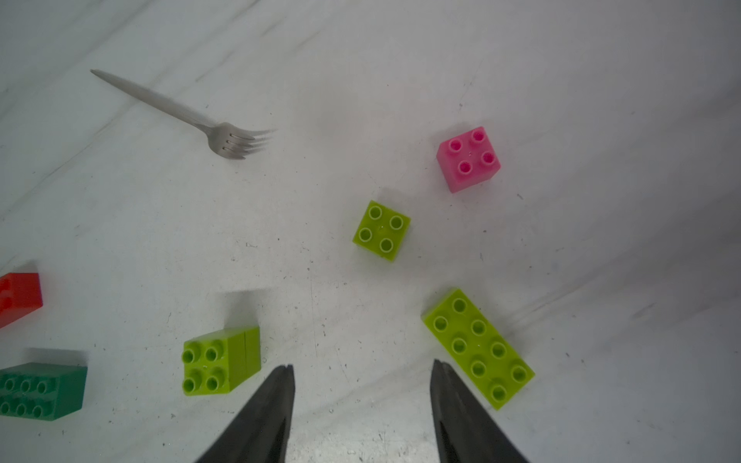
Q: How far is the small lime brick at (220, 357) displaced sideways from the gripper fingers, in centimeters?
A: 8.9 cm to the left
Q: What's the move from fingertips to the silver fork, per gripper axis, in centimeters?
A: 11.7 cm to the left; 5.1 cm up; 17.9 cm forward
Q: how far do I still have to push forward to be even with the small lime brick at (220, 357)
In centimeters, please.
A: 4.9 cm
Q: How far do the arm's fingertips sit from the lime green lego brick at (492, 364), in centimeters?
A: 10.8 cm
